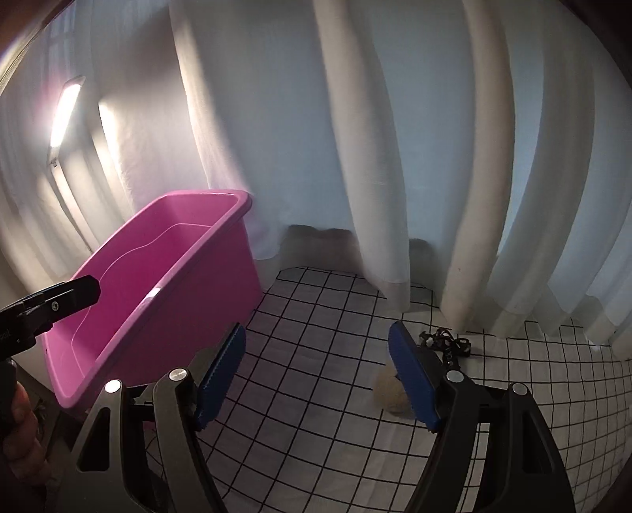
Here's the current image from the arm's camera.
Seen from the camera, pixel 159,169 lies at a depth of 38 centimetres.
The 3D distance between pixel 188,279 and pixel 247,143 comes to 18 centimetres.
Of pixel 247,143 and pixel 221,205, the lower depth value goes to pixel 247,143.
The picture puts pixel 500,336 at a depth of 29 centimetres.
